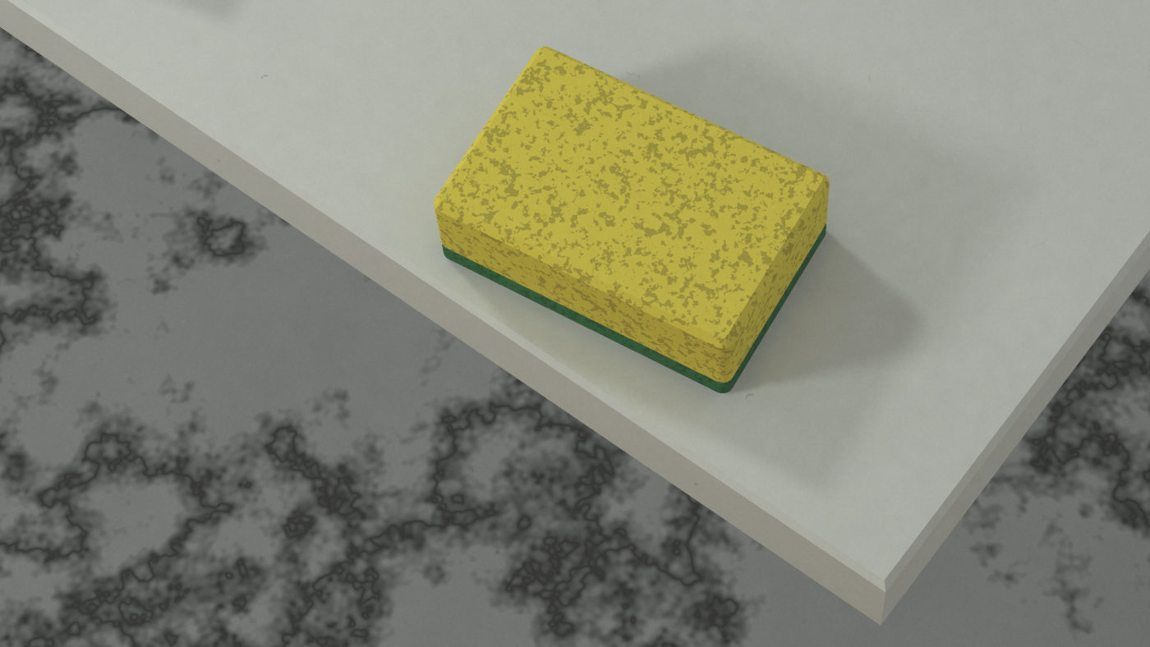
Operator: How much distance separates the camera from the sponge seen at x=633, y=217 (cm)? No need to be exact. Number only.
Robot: 73
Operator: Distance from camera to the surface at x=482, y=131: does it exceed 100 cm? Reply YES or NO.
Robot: NO
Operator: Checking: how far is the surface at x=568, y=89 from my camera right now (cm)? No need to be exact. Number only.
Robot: 75
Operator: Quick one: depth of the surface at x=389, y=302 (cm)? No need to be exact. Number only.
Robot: 163
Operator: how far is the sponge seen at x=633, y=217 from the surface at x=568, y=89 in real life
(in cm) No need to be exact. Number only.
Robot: 5
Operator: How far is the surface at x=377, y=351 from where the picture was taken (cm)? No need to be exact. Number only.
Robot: 161
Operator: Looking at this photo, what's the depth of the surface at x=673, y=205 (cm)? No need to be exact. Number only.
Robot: 73
